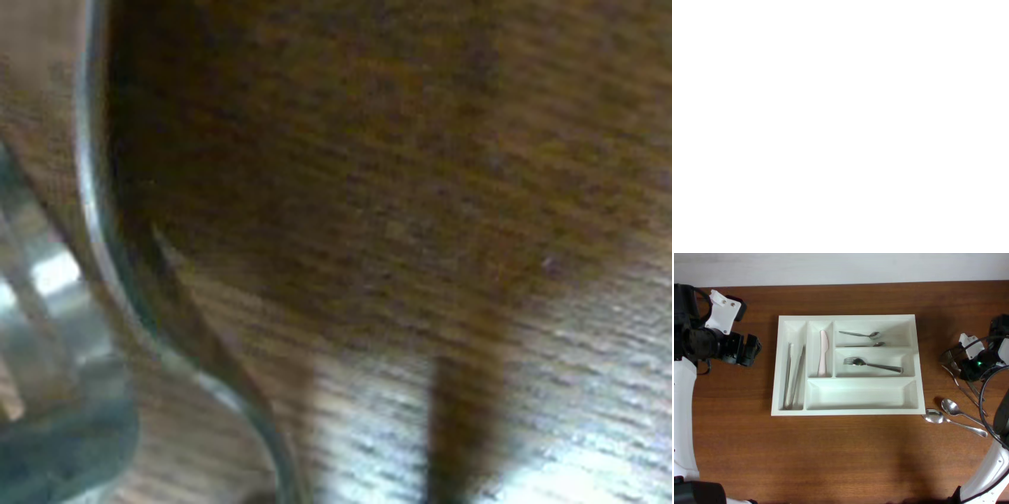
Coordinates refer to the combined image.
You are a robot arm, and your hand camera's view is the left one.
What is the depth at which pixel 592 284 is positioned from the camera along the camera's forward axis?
0.085 m

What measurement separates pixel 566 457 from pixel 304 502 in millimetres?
33

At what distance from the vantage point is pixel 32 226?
84mm

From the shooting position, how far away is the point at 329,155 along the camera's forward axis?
0.272 feet

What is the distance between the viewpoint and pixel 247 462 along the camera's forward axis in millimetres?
96

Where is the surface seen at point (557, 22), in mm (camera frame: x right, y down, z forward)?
(22, -23, 77)

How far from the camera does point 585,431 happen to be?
0.299 feet

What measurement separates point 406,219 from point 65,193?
0.038 meters

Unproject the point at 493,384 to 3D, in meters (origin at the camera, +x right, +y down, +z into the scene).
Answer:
(0.018, 0.015, 0.090)

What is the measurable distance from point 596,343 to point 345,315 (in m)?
0.029

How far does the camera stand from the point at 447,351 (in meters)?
0.089

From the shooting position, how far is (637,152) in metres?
0.081

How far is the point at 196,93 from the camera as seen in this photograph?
0.082 m

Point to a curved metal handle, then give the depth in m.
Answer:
(98, 129), 0.082 m
